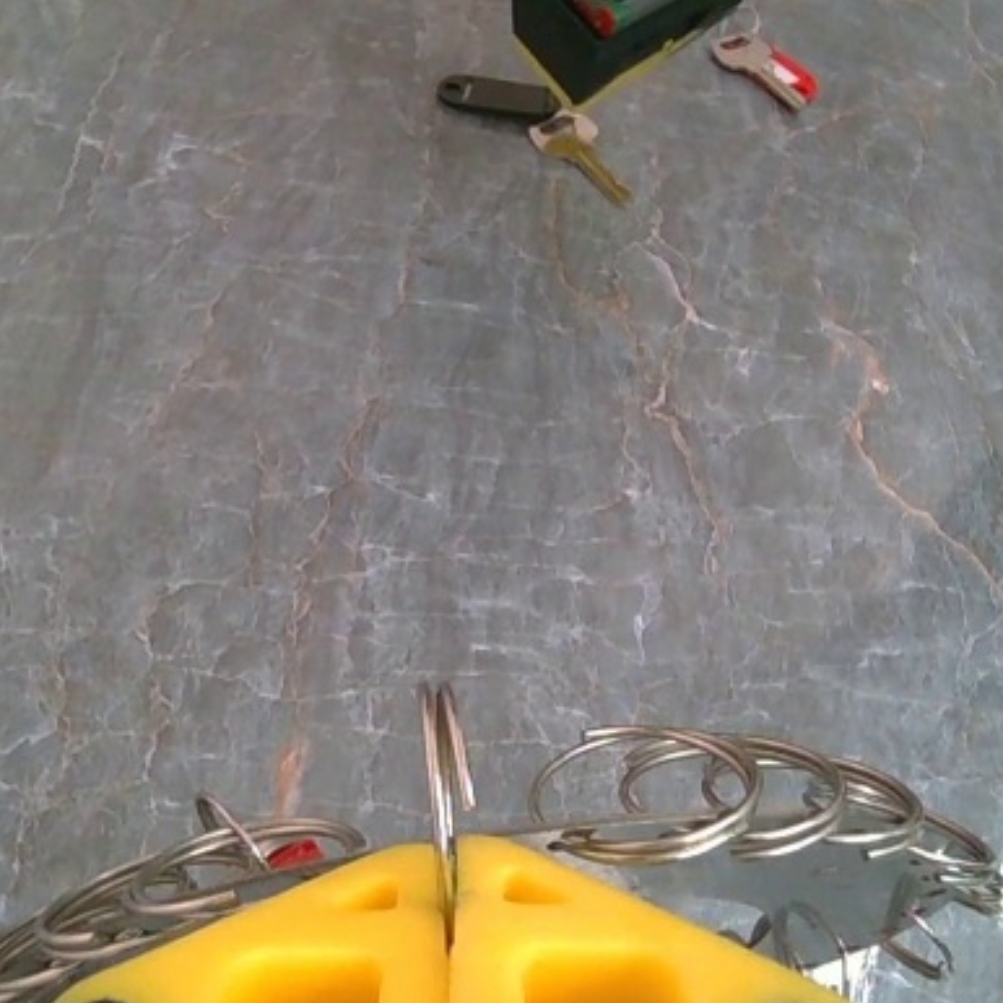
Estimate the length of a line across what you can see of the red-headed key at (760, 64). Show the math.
Real size ~ 4.9 cm
Endpoints: (720, 40), (814, 96)
Size in pixels = sqrt((814 - 720)**2 + (96 - 40)**2) = 109 px
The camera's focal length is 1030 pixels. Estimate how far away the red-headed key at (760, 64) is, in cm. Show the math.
Depth = focal length * real size / size in pixels = 1030 * 4.9 / 109 = 46.3 cm
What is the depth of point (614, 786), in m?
0.249
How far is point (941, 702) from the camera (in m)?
0.273
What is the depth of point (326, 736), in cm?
24.6
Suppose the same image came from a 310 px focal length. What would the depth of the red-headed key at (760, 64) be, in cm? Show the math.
Depth = focal length * real size / size in pixels = 310 * 4.9 / 109 = 13.9 cm
